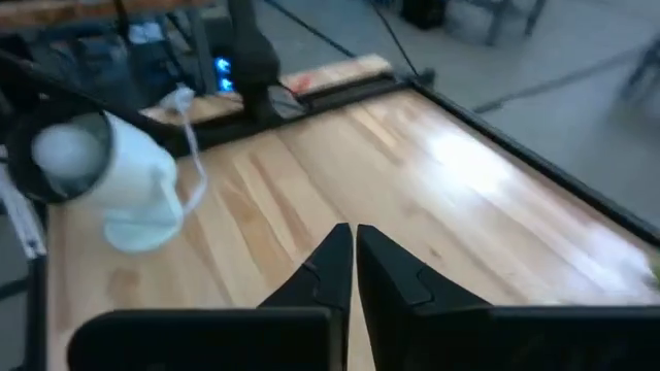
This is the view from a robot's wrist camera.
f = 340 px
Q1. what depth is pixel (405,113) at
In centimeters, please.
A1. 70.3

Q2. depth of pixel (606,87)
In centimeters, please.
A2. 263.9

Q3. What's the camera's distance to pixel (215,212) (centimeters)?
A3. 49.5

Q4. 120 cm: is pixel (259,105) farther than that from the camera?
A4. no

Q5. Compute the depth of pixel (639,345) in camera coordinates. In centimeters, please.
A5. 3.6

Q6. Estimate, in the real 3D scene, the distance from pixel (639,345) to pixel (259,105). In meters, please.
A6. 0.616

